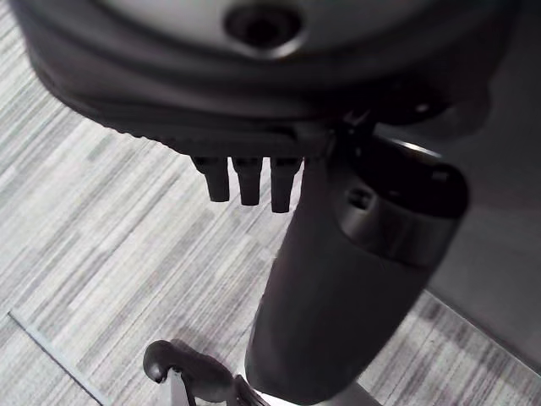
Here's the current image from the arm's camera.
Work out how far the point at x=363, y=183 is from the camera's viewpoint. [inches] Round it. 2in
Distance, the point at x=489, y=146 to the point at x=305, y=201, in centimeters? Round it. 12cm
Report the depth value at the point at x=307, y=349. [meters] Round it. 0.10m
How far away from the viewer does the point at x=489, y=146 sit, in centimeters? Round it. 13cm
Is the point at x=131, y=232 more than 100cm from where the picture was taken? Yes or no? no
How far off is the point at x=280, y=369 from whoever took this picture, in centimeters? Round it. 11cm
